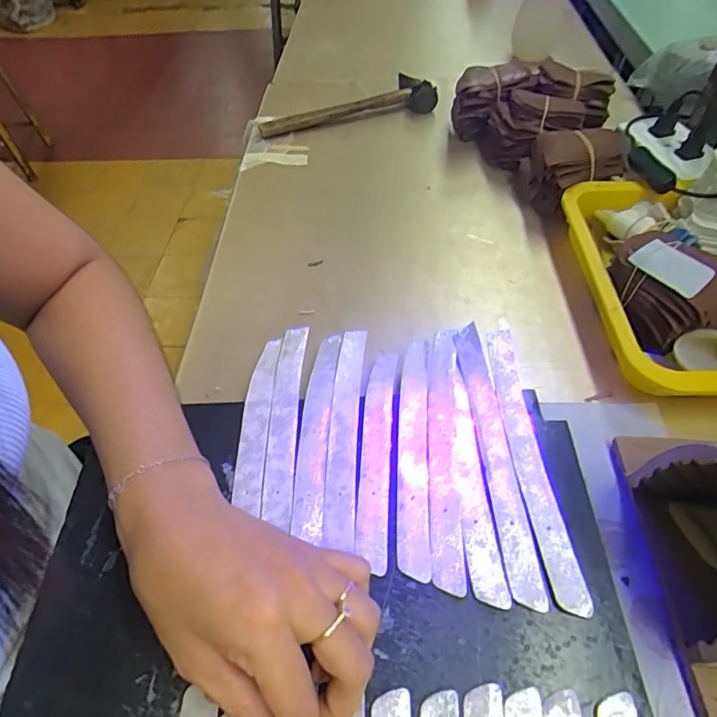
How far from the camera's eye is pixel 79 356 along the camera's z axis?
0.963 ft

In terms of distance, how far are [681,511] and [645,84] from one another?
0.614m

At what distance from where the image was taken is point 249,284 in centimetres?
49.3

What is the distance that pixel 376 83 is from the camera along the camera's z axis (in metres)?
0.747

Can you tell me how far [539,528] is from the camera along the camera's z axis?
28.1 centimetres

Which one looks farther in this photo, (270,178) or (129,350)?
(270,178)

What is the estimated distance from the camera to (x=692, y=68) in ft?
1.952

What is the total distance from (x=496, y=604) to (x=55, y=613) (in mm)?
235

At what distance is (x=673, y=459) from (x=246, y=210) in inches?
19.03

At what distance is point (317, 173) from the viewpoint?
0.613 metres

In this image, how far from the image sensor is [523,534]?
28.0 cm

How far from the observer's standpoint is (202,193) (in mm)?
1775

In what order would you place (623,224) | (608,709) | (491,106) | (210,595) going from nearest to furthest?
(210,595)
(608,709)
(623,224)
(491,106)

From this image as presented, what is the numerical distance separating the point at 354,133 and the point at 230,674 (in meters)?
0.639

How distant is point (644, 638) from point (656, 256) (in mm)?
275

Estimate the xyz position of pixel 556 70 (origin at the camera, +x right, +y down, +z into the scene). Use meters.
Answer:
(0.235, -0.342, 0.586)

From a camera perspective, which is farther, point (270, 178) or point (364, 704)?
point (270, 178)

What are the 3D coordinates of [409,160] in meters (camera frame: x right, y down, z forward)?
(0.064, -0.249, 0.620)

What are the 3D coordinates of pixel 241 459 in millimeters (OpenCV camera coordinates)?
(-75, 65, 316)

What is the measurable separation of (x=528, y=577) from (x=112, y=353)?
271 mm

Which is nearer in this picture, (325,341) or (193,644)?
(193,644)

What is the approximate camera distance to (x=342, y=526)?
0.945 ft

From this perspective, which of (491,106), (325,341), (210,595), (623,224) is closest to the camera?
(210,595)
